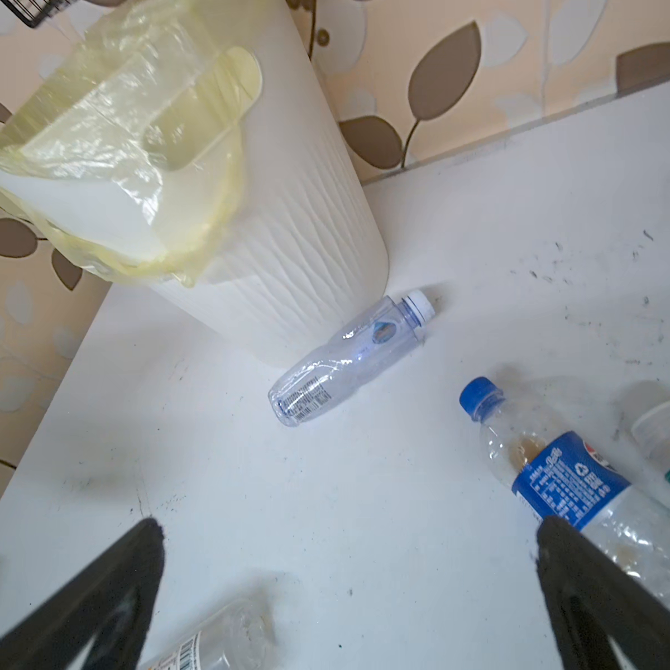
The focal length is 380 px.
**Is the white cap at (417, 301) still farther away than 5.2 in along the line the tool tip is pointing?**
Yes

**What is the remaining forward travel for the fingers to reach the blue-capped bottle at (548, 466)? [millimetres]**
I'd say 111 mm.

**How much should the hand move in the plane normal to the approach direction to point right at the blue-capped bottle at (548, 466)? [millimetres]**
It's 123 mm to the right and 88 mm down in the gripper's frame.

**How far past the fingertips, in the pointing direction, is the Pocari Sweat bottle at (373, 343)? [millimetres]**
Around 254 mm to go.

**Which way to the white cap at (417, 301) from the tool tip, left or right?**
right

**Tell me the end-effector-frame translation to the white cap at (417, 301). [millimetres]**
Using the gripper's own axes, the move from the fingertips to the white cap at (417, 301) is 66 mm to the right, 52 mm down and 273 mm forward.

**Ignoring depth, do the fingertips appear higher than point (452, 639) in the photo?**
Yes.

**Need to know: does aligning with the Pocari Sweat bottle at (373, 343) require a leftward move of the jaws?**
No

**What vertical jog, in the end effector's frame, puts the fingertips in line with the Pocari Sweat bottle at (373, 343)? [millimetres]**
Move the gripper 84 mm down.

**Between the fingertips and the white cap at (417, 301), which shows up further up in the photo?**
The white cap at (417, 301) is further up in the photo.

